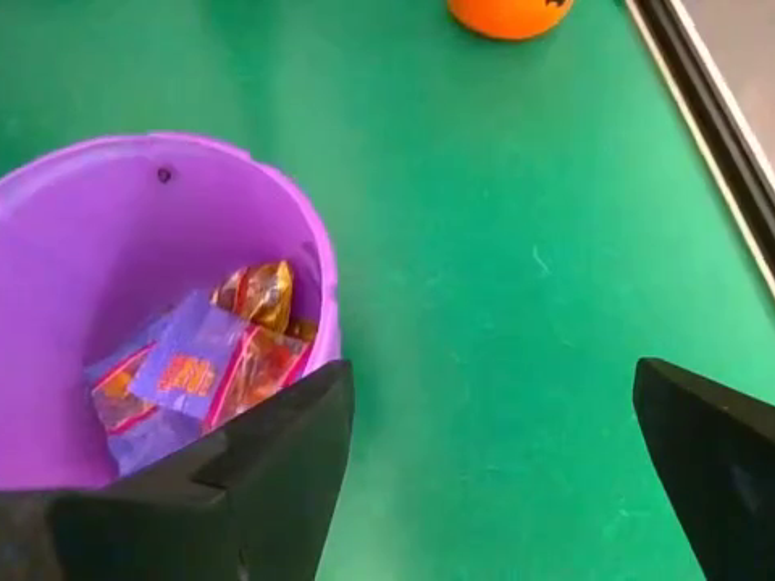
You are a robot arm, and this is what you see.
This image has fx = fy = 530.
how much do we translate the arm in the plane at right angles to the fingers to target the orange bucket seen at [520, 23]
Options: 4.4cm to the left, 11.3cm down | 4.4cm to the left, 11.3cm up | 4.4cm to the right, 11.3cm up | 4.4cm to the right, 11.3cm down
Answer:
4.4cm to the right, 11.3cm up
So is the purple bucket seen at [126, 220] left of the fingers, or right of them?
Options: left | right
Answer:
left
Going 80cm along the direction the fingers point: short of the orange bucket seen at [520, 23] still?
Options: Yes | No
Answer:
No
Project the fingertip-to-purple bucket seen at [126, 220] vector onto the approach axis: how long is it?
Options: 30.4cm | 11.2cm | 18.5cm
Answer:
18.5cm
